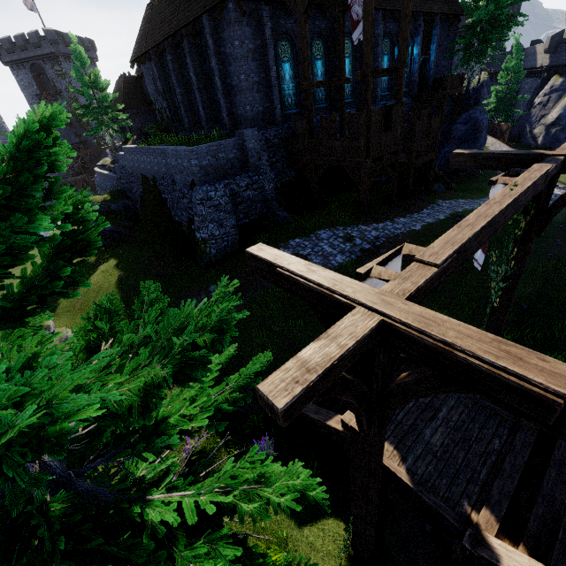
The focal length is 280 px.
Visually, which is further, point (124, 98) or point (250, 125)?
point (124, 98)

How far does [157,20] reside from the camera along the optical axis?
67.1ft

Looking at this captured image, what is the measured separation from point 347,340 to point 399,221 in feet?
50.6

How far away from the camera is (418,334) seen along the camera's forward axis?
203cm

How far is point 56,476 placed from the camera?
2871 mm

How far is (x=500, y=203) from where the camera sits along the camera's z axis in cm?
364

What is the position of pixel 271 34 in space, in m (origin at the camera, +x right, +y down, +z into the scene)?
(-0.64, -14.35, 16.38)

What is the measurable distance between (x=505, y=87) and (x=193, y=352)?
52.8m

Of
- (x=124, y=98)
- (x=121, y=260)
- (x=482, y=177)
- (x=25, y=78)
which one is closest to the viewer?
(x=121, y=260)

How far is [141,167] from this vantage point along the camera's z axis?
22.3m

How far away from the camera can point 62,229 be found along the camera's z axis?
99.7 inches

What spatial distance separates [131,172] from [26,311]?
26768mm

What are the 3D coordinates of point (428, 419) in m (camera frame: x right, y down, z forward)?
(3.52, 3.31, 6.86)

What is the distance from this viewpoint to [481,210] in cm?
353

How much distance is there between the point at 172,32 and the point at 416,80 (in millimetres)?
21154

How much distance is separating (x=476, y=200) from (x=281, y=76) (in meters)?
16.7

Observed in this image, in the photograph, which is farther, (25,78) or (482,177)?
(25,78)

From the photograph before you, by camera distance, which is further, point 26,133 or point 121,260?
point 121,260

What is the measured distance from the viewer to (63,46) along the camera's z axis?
47.1 m

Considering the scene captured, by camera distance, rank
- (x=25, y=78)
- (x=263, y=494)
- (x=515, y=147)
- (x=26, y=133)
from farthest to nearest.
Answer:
(x=25, y=78), (x=515, y=147), (x=263, y=494), (x=26, y=133)

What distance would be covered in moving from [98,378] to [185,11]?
22.8m

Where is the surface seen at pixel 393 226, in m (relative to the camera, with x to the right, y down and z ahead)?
(5.90, -3.01, 15.16)

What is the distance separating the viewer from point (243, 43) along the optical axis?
15.5m
